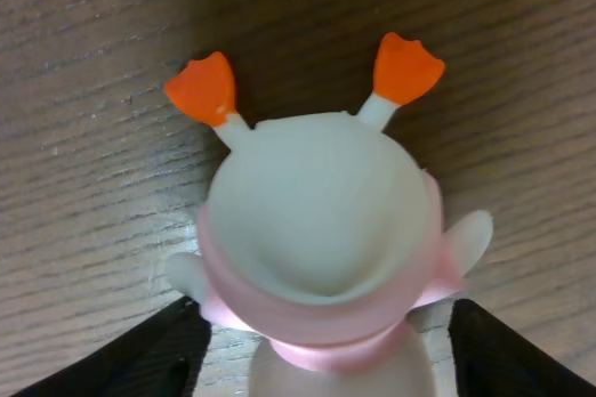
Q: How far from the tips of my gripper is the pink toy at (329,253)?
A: 3.4 cm.
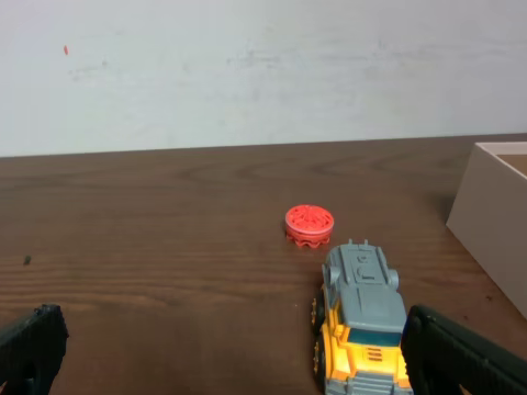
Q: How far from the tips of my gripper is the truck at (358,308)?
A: 15.9 cm.
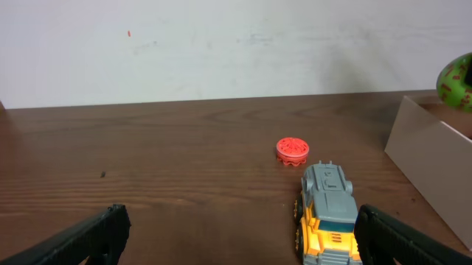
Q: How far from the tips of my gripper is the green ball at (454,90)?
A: 28.7 cm.
